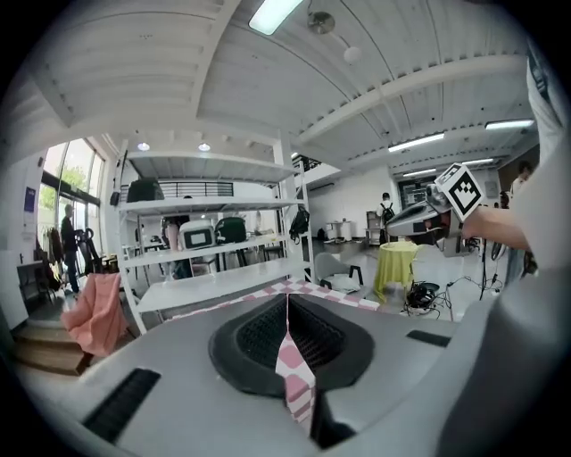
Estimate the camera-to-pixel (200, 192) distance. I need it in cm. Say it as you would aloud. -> Five hundred seventy-two centimetres
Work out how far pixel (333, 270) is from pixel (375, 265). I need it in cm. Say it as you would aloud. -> One hundred eighty-eight centimetres
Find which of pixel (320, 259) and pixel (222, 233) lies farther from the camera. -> Pixel (320, 259)
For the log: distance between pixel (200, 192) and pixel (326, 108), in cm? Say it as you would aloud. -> Six hundred twenty-eight centimetres
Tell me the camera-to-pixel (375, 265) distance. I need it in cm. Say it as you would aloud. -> Two hundred sixty-one centimetres
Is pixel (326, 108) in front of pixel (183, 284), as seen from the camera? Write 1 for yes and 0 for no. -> 0
